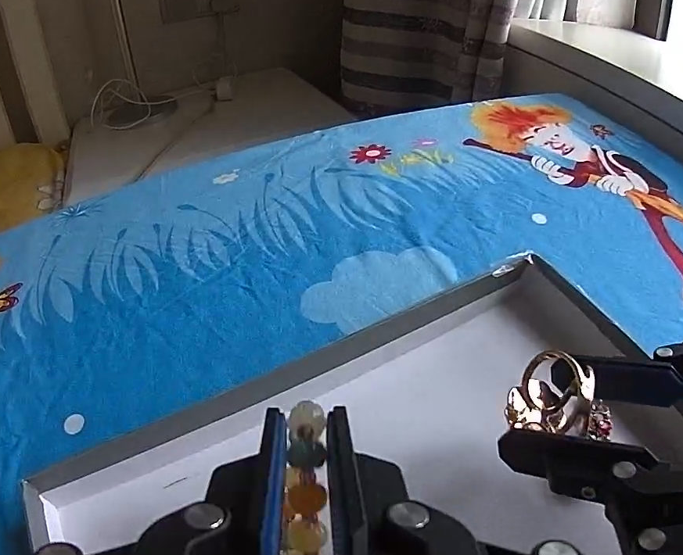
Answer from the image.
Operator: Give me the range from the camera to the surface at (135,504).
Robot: The depth is 7.3in.
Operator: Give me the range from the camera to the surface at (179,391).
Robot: The depth is 9.3in.
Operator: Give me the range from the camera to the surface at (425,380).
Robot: The depth is 9.4in.
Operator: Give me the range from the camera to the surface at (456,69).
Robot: The depth is 30.6in.
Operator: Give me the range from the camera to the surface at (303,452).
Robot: The depth is 4.2in.
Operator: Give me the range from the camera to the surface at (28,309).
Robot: The depth is 11.0in.
